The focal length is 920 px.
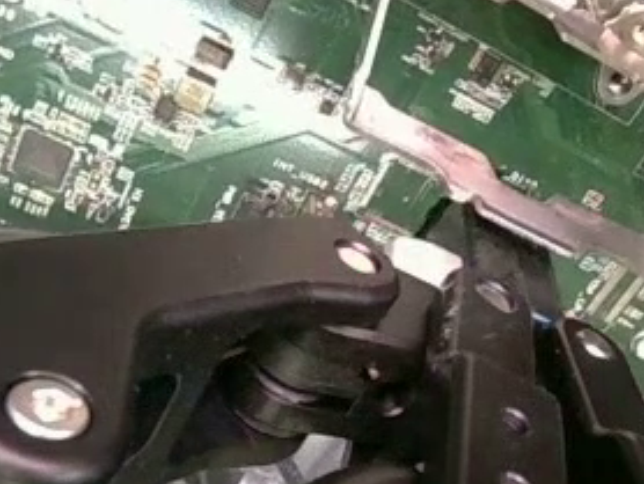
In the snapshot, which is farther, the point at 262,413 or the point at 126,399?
the point at 262,413

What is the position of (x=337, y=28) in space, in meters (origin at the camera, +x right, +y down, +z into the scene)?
(0.003, -0.043, 0.188)

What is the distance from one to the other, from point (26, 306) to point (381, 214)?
13.5cm

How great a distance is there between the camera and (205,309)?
0.092 meters

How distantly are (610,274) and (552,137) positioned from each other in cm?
3.9

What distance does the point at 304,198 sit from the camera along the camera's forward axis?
0.207 metres

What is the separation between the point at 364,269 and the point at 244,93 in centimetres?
9.0

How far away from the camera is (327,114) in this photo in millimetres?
197

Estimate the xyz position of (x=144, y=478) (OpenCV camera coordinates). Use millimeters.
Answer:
(-18, 24, 96)

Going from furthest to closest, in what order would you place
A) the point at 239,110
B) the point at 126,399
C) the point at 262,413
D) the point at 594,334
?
1. the point at 239,110
2. the point at 594,334
3. the point at 262,413
4. the point at 126,399

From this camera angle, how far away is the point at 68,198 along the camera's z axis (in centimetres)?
21.1

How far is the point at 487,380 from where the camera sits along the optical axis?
96 mm

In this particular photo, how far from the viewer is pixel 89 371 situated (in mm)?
76

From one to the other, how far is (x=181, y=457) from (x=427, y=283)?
46 millimetres

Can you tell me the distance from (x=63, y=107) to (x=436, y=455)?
0.461 feet

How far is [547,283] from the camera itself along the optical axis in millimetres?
141

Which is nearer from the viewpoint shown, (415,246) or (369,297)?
(369,297)

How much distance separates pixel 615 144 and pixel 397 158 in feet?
0.156

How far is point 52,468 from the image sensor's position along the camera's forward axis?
0.066 meters

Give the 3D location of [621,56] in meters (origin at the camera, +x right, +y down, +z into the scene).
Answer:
(0.061, -0.038, 0.184)

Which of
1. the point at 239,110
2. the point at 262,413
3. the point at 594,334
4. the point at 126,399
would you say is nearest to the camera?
the point at 126,399

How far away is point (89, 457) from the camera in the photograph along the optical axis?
6.9cm
